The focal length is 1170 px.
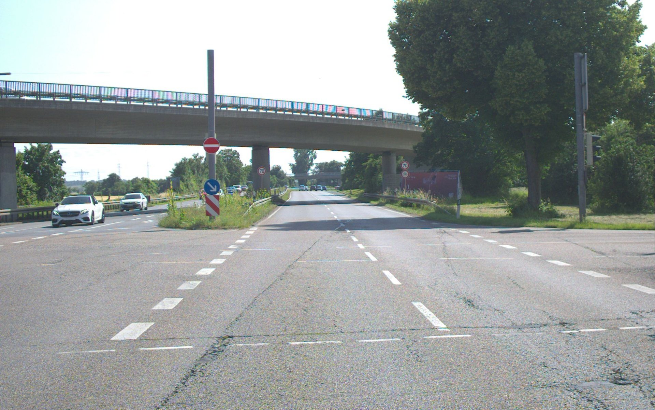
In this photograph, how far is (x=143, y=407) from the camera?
8050mm

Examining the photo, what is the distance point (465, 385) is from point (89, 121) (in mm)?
68498

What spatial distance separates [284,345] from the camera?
11193mm

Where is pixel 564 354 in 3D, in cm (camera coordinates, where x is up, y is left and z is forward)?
(-138, -217, 1061)

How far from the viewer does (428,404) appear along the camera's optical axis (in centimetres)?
818

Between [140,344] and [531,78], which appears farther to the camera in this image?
[531,78]

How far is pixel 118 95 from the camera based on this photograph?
238ft

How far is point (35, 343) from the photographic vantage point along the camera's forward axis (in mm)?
11377

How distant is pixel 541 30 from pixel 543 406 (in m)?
45.0

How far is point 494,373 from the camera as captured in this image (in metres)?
9.50

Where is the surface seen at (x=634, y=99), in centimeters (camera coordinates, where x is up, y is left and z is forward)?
(422, -1296, 4909)

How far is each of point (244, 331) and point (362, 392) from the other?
3746 millimetres

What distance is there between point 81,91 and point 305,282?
5527 centimetres

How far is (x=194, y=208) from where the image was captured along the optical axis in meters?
48.8

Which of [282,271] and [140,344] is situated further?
[282,271]

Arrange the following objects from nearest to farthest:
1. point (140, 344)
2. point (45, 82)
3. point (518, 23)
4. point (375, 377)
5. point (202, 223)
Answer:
point (375, 377) < point (140, 344) < point (202, 223) < point (518, 23) < point (45, 82)

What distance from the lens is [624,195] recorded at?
2518 inches

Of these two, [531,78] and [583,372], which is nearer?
[583,372]

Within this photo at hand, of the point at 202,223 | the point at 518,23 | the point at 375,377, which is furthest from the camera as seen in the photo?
the point at 518,23

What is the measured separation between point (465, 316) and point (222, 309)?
3.04 m

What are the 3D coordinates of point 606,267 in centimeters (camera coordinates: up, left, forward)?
(-121, -518, 2155)

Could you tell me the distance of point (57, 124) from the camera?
2875 inches

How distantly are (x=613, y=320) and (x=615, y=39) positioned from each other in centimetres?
3909
